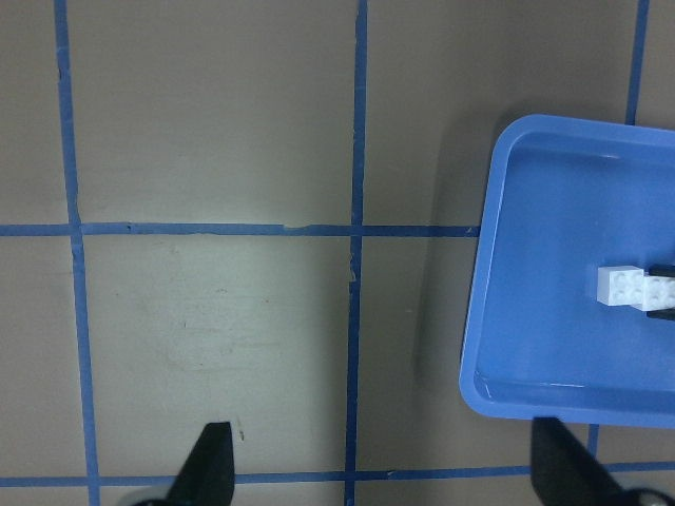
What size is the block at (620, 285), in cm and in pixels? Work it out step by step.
Physical size ≈ 3.5 cm
Edges: (620, 266), (620, 305)
Size in the image = 305 − 266 = 39 px
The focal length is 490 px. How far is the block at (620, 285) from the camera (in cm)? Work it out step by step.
Depth = focal length × physical size / size in the image = 490 × 3.5 / 39 = 44.0 cm
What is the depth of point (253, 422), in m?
0.457
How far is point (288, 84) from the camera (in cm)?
40.8
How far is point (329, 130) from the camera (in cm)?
41.6
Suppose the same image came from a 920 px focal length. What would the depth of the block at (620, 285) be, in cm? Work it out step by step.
Depth = focal length × physical size / size in the image = 920 × 3.5 / 39 = 82.6 cm
